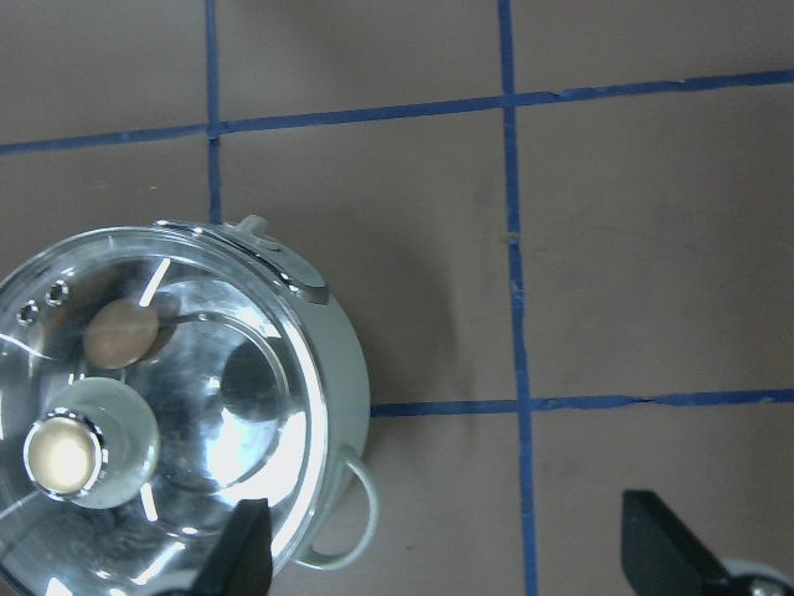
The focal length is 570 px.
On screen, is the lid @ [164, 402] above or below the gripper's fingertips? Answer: above
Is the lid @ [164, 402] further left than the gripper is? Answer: yes
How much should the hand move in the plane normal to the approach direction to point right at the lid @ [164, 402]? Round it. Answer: 19 cm left and 4 cm down
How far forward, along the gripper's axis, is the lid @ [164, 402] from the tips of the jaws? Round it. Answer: 26 cm
